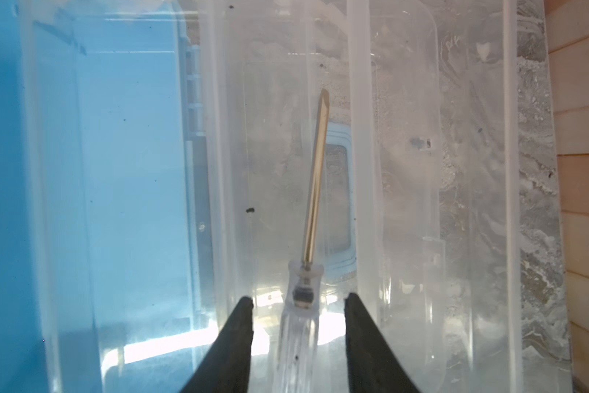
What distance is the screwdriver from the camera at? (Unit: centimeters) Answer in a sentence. Relative to the camera, the screwdriver sits at a depth of 8 cm.
